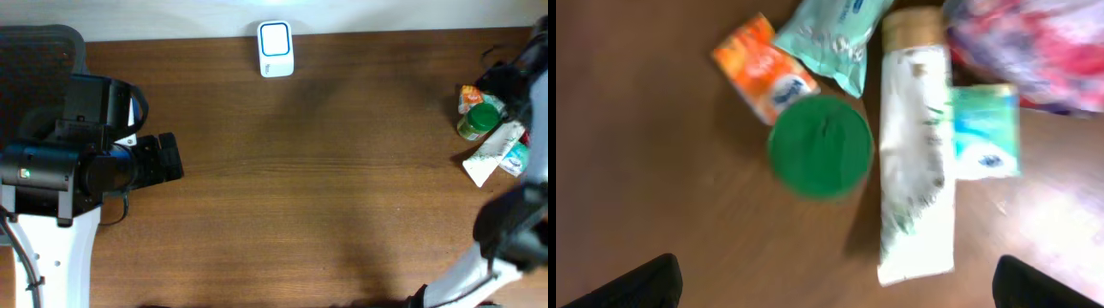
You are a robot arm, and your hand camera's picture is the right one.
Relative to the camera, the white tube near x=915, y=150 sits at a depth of 26.0 centimeters.
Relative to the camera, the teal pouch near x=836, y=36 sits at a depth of 24.7 centimeters.
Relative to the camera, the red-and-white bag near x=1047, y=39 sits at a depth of 22.3 centimeters.
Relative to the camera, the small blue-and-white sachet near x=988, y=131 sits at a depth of 25.4 centimeters.
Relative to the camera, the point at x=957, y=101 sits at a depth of 25.6 centimeters.
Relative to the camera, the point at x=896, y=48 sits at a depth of 24.1 centimeters.
